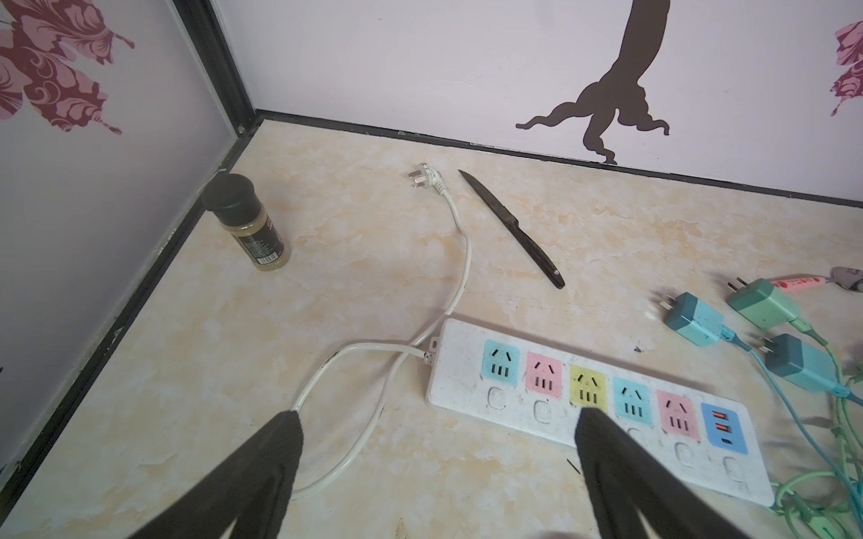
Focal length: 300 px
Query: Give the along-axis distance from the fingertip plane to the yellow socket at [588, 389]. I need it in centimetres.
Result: 13.7 cm.
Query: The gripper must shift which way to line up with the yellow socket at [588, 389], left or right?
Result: Going by the photo, right.
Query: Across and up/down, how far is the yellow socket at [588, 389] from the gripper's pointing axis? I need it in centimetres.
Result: The gripper should go 14.3 cm to the right and 14.2 cm down.
